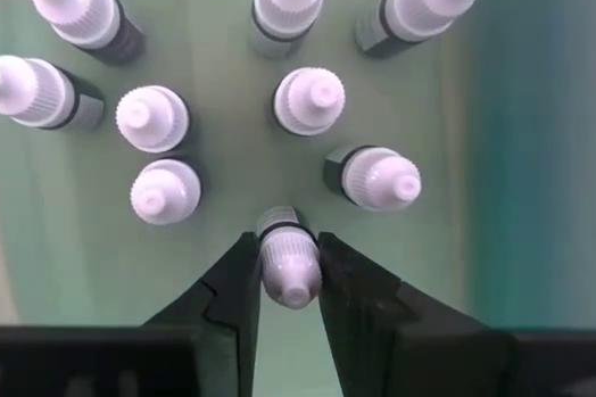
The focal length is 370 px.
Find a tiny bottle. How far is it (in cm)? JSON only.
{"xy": [32, 91], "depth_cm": 8.9}
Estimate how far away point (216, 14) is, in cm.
12.6
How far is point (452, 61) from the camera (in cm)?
12.8
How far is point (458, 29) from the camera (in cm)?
12.7
